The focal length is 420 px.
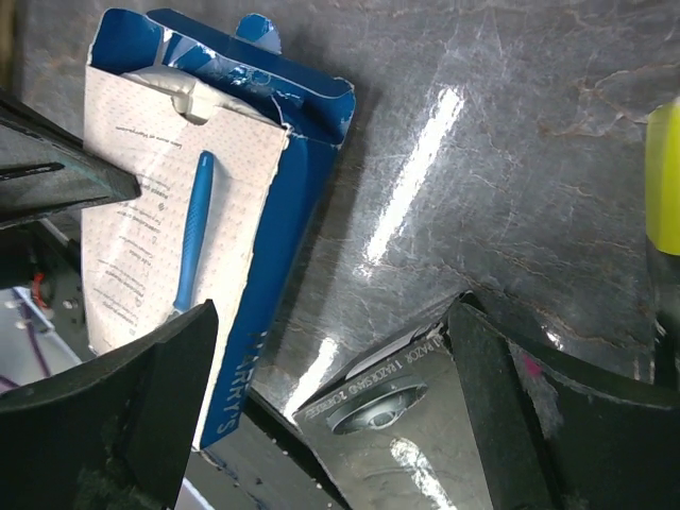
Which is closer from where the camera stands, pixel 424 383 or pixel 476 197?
pixel 424 383

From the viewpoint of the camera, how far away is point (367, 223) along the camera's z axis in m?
0.223

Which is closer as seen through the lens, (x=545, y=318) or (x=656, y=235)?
(x=656, y=235)

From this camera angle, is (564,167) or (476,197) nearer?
(564,167)

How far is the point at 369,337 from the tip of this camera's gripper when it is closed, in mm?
95

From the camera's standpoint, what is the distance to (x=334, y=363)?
0.256 meters

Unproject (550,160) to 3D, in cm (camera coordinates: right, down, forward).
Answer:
(8.9, -4.0, 17.3)

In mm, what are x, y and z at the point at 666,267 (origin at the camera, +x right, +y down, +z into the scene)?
(97, 3, 122)

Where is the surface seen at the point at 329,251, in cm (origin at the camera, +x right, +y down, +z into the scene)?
(-0.5, -0.3, 24.0)

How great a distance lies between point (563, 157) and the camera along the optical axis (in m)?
0.170

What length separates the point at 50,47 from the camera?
33.7 cm

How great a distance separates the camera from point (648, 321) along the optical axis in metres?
0.167

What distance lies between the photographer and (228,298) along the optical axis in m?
0.212

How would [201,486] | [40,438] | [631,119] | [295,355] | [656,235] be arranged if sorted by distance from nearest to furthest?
[40,438] < [656,235] < [631,119] < [295,355] < [201,486]

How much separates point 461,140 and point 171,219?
0.154 metres

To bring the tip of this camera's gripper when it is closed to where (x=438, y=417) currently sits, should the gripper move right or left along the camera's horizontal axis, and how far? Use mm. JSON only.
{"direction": "right", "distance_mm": 42}

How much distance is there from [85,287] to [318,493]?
209 mm

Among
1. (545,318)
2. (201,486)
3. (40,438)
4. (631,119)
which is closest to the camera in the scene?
(40,438)

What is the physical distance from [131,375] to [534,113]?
17.4 centimetres

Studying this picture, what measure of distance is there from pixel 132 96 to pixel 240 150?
0.069 metres

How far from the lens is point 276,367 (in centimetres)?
28.3

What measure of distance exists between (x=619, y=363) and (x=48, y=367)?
0.540 meters

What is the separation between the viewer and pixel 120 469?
8.4 cm

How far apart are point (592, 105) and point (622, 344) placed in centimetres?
9.9

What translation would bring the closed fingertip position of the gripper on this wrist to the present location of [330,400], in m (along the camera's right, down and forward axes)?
(-0.001, 0.046, 0.044)

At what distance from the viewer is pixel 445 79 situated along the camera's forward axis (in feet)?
0.613

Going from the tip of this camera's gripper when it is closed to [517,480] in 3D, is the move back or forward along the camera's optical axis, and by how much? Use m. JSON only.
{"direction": "back", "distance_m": 0.053}
